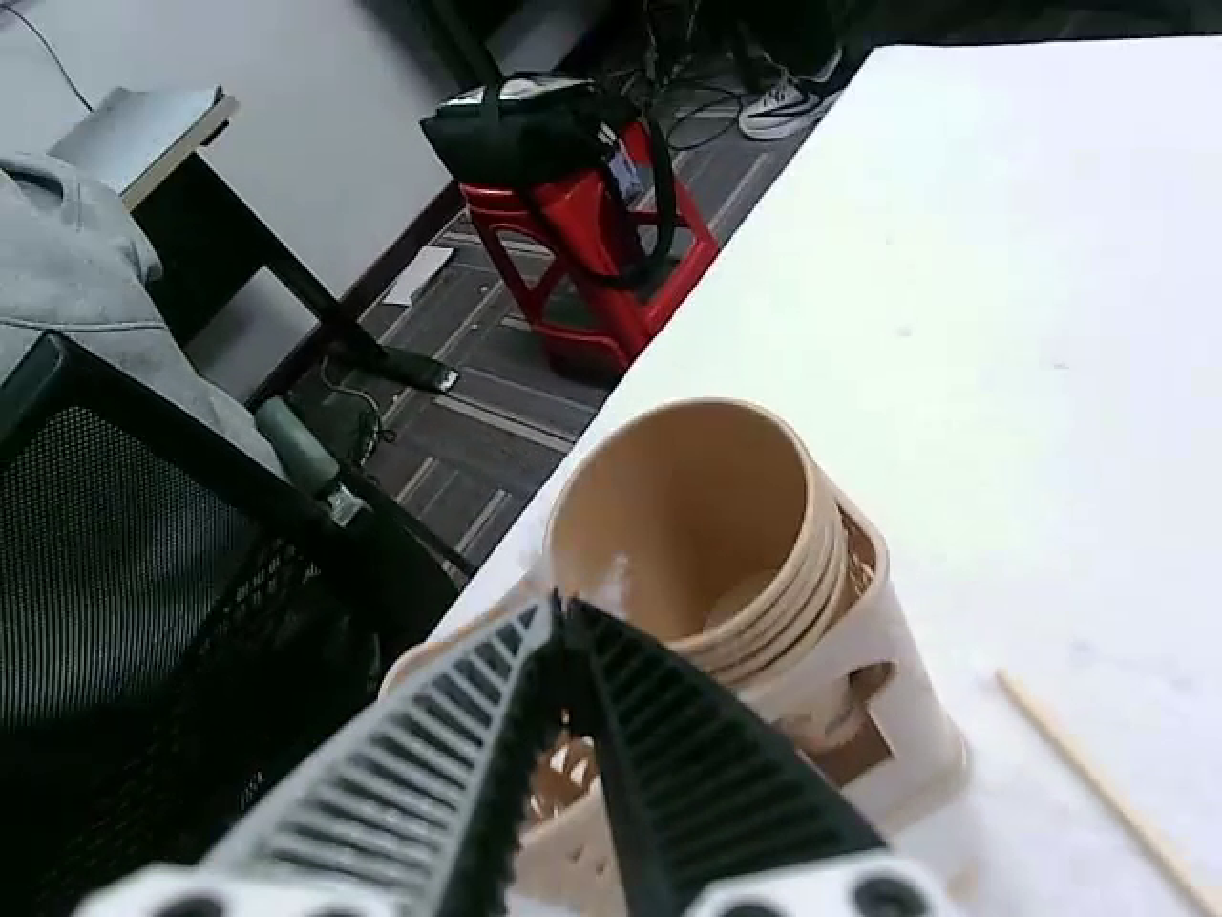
Is the black bag located at (537, 128) wider than what fits between fingers that open to 58 cm?
(A) No (B) Yes

(A) No

where is the black bag located at (537, 128) relative to the red stool located at (579, 205) in camera left/right, up/down, forward/back terms?
(A) left 6.2 cm, up 9.4 cm, back 8.3 cm (B) right 6.2 cm, up 9.4 cm, back 8.3 cm (C) left 6.2 cm, down 9.4 cm, back 8.3 cm (D) right 6.2 cm, down 9.4 cm, back 8.3 cm

(A) left 6.2 cm, up 9.4 cm, back 8.3 cm

